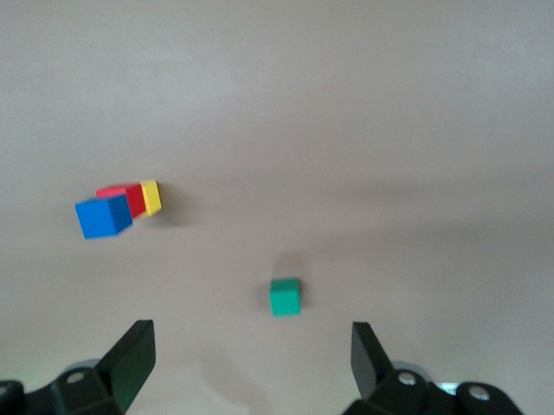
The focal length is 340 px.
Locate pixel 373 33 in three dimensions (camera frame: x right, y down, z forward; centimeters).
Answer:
(14.2, -26.4, 50.0)

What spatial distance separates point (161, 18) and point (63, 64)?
179mm

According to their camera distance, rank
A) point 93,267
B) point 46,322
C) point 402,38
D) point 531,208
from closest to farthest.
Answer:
point 402,38 < point 531,208 < point 93,267 < point 46,322

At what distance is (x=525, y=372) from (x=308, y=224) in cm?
52.5

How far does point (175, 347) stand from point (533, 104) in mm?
771

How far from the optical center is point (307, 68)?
518 millimetres

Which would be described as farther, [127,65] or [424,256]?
[424,256]

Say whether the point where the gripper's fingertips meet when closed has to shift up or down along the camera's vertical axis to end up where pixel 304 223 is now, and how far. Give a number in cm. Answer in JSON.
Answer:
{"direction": "up", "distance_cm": 3.4}

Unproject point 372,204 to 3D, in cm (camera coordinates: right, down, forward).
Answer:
(16.0, -0.8, 57.4)

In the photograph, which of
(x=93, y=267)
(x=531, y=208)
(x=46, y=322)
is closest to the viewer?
(x=531, y=208)

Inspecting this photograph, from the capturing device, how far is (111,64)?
53.1cm

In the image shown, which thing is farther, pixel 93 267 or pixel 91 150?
pixel 93 267

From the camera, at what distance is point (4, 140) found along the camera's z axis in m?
0.575

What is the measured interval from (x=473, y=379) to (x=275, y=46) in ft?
2.378

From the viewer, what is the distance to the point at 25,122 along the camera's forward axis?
1.851 feet

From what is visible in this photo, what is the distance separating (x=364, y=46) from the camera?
1.658 feet

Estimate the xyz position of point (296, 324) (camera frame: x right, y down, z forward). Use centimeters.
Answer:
(3.4, 22.5, 64.8)

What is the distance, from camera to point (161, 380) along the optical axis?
0.702m

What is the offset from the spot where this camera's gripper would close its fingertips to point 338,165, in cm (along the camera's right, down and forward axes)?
(11.0, -13.2, 39.5)

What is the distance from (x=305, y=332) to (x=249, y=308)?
12.0 centimetres

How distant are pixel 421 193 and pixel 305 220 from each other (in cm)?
20.1

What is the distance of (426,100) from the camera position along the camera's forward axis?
1.715 ft

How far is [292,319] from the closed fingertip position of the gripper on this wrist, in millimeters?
507

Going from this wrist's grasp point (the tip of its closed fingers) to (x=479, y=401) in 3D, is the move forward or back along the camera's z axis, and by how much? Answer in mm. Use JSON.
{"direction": "back", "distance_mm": 71}

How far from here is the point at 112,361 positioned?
116mm

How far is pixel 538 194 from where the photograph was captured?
55.4 centimetres

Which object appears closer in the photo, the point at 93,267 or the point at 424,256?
the point at 424,256
